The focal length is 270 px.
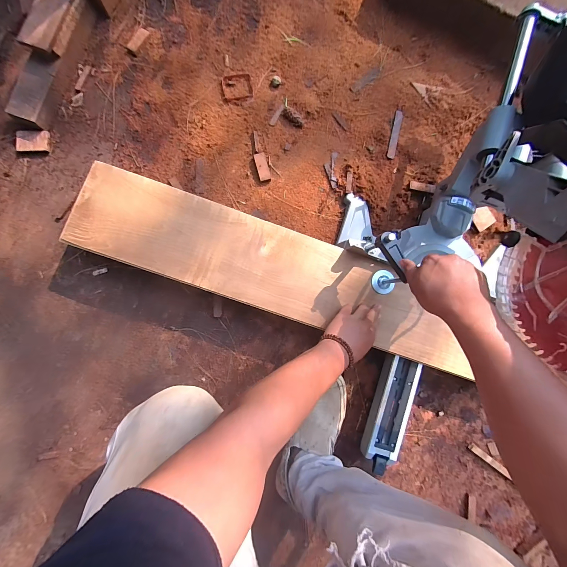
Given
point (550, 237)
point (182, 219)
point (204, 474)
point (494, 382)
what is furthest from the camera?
point (182, 219)

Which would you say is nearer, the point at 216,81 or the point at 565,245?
the point at 565,245

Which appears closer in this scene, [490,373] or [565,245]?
[490,373]

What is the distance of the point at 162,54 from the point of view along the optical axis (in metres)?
0.700

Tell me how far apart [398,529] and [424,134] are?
0.822 meters

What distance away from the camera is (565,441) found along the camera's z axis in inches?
9.00

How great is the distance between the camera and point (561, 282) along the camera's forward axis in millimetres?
311

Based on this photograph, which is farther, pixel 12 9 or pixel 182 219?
pixel 12 9

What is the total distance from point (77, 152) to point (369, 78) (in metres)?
0.768

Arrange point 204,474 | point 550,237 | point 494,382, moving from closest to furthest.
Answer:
1. point 204,474
2. point 494,382
3. point 550,237

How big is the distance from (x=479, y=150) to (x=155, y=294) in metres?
0.751

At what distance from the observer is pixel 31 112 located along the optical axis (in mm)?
631

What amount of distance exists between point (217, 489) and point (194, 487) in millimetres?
18

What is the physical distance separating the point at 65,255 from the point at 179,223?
0.311m

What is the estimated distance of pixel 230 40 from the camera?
72.8cm

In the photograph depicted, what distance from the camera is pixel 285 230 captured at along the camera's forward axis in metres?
0.573

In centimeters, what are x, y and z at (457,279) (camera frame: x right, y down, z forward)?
(22.8, -0.6, 35.6)

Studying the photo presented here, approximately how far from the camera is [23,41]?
0.605 metres

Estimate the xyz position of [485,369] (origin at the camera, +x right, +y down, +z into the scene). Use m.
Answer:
(0.220, 0.094, 0.297)

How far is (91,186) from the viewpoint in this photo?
55.1 cm

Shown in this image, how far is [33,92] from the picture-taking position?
0.627m

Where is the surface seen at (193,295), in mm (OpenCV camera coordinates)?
(-210, 28, 633)

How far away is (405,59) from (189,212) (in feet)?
2.378
